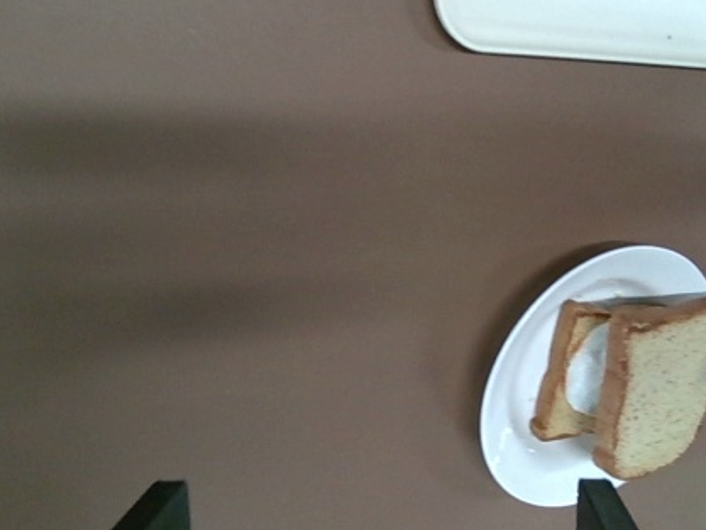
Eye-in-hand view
(1) In terms of distance to the camera, which is greater: the surface at [523, 520] or the pale filling seen at [588, 366]?
Solution: the surface at [523, 520]
(2) Which one is farther, camera-wise: the plate seen at [520, 429] or the surface at [688, 488]?
Solution: the surface at [688, 488]
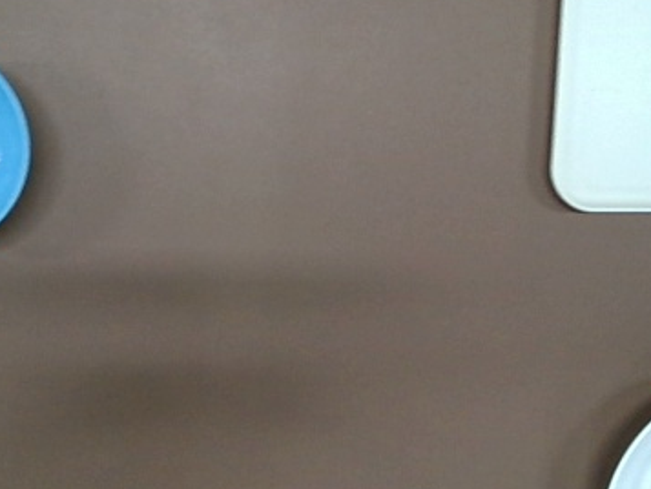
(3) In terms of distance to the camera, which is greater: the surface at [115, 145] or the surface at [460, 362]?
Solution: the surface at [460, 362]
